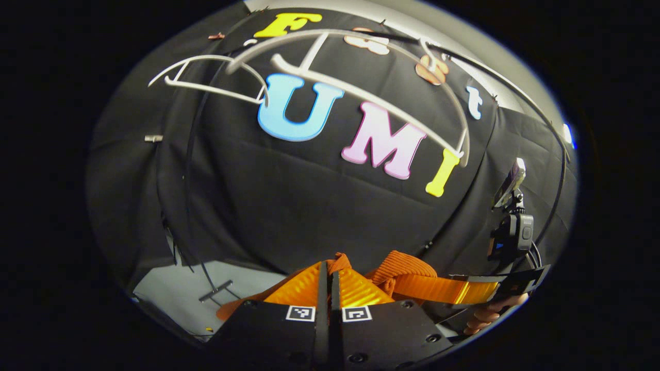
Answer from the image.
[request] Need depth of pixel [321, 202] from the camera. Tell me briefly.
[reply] 28.6 in, roughly.
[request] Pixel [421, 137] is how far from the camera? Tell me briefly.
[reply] Depth: 25.5 in.
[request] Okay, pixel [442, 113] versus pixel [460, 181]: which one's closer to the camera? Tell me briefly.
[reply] Should be pixel [442, 113].
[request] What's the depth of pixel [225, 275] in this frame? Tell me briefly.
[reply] Somewhere near 32.6 in.
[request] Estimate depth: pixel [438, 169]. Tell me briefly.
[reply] Estimated at 28.5 in.
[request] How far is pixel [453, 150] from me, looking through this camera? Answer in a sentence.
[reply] The depth is 27.6 in.
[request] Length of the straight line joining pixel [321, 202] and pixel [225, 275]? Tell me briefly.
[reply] Around 36.7 in, point to point.
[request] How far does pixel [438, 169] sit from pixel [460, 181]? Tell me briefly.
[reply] roughly 9.7 in
